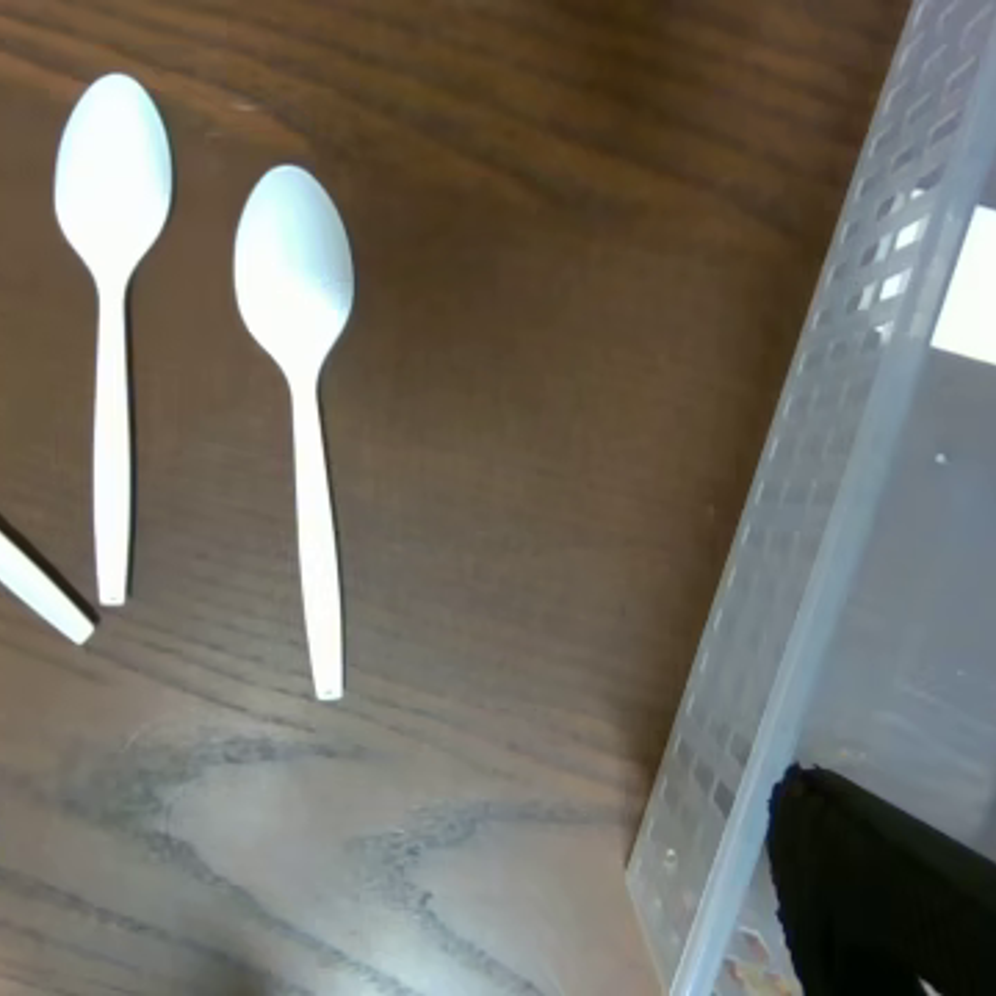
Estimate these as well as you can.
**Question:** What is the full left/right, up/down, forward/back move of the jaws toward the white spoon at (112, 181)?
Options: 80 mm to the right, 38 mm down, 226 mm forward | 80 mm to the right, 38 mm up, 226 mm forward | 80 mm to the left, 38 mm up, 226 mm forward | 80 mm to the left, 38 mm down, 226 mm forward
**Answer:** 80 mm to the left, 38 mm up, 226 mm forward

